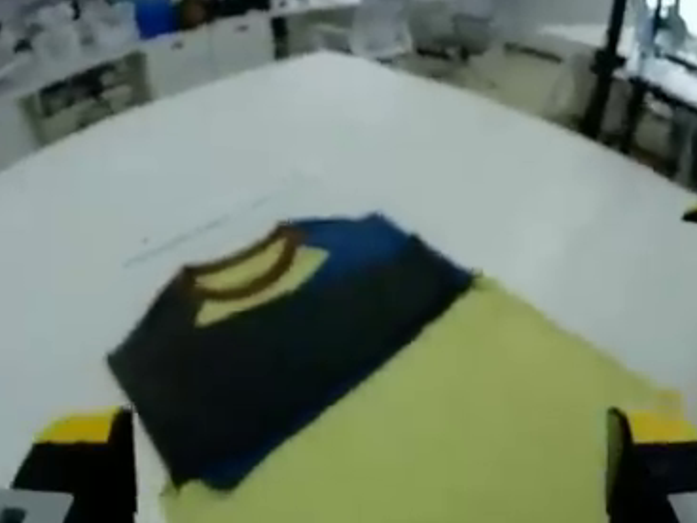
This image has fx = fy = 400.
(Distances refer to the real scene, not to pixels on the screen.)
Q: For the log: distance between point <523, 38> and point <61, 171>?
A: 4986 millimeters
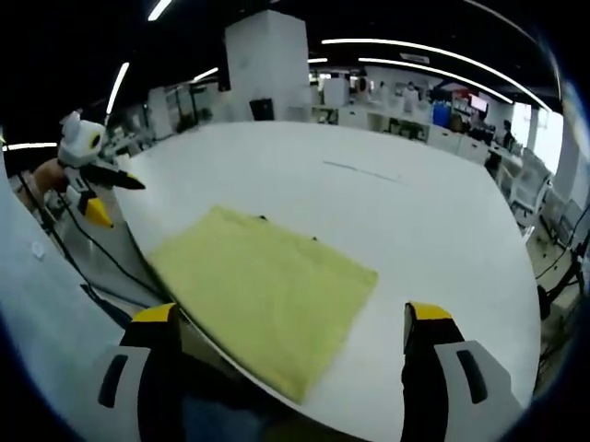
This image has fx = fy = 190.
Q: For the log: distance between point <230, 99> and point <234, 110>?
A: 247 millimeters
